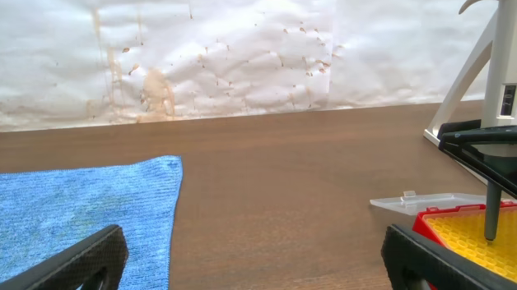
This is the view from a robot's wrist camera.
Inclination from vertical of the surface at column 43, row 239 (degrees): 90
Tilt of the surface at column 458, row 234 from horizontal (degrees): 1
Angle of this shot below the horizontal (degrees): 30
